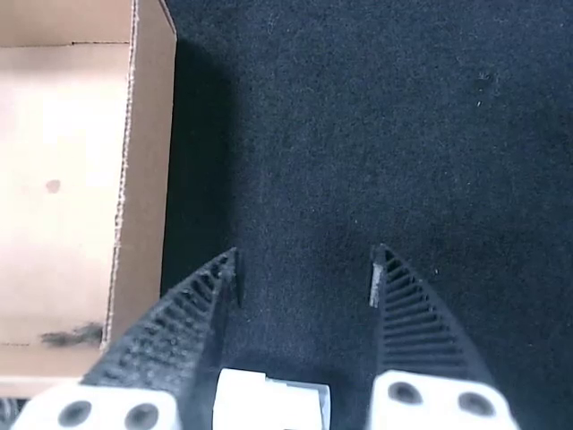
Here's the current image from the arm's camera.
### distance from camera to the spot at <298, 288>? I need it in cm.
About 16.8 cm.

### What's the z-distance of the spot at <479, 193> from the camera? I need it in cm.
Around 17.2 cm.

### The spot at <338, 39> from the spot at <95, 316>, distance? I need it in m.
I get 0.163 m.

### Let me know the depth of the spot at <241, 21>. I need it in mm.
Estimated at 197 mm.

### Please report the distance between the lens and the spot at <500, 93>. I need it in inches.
7.1 in from the camera.

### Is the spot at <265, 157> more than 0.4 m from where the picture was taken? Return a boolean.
False

